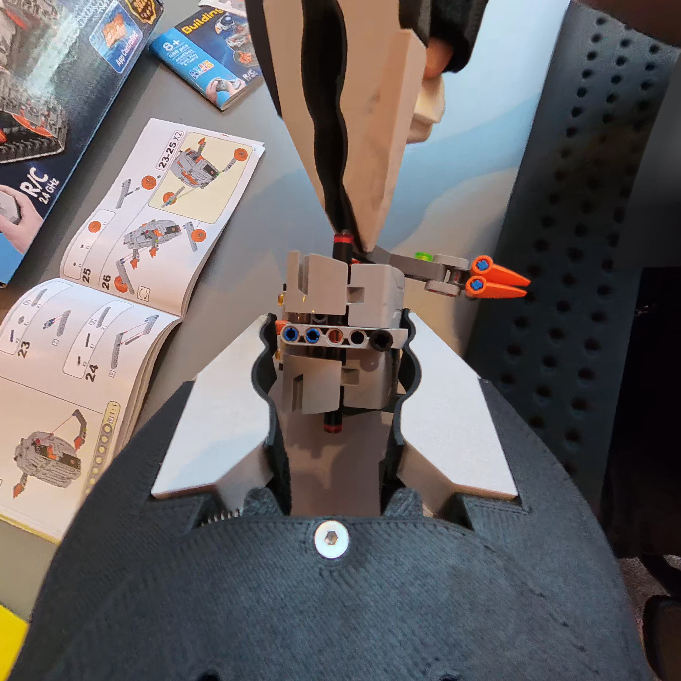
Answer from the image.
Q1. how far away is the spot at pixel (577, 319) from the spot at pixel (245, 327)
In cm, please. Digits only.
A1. 24.8

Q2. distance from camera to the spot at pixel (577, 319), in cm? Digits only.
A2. 20.2

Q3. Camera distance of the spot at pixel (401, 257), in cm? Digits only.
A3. 12.7

